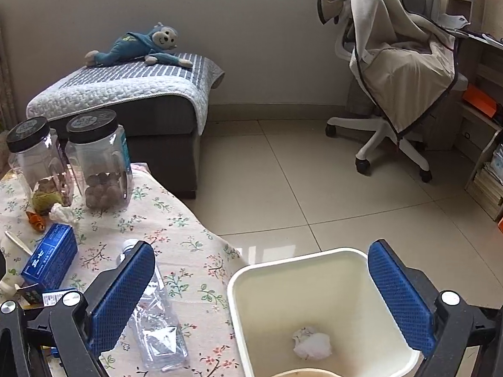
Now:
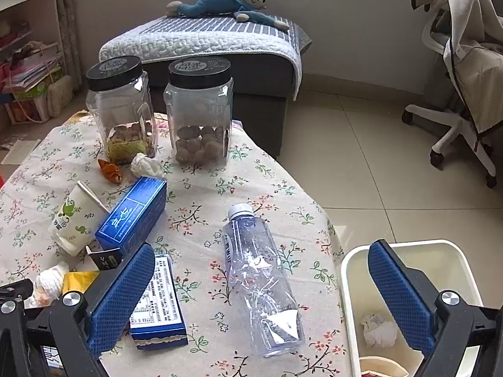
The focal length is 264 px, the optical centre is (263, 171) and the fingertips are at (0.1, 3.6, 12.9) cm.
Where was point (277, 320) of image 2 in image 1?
[157, 336]
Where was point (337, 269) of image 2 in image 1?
[226, 290]
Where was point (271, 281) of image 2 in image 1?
[154, 305]
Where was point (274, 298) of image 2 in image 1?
[165, 320]
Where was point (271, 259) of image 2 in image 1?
[156, 285]
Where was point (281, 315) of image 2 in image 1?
[159, 333]
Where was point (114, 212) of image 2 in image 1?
[33, 255]
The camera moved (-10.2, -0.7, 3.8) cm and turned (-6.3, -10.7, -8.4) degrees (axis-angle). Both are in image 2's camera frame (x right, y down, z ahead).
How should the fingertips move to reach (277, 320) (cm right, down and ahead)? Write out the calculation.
In image 1: (157, 336)
Lens distortion: too large to triangulate
Estimated depth ≈ 21.7 cm
Right of the camera ≈ 1.4 cm
Down from the camera ≈ 13.9 cm
From the fingertips = (right, down, depth) - fingertips = (1.4, 13.9, 21.7) - (0.1, 3.6, 12.9) = (1.3, 10.3, 8.8) cm
If I closed now, would that point be between the fingertips? no
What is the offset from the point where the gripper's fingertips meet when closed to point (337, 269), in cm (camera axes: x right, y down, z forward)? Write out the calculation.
In image 1: (226, 290)
Lens distortion: too large to triangulate
Estimated depth ≈ 31.1 cm
Right of the camera ≈ 9.5 cm
Down from the camera ≈ 12.6 cm
From the fingertips = (right, down, depth) - fingertips = (9.5, 12.6, 31.1) - (0.1, 3.6, 12.9) = (9.4, 9.0, 18.2) cm
If I closed now, would that point be between the fingertips? no
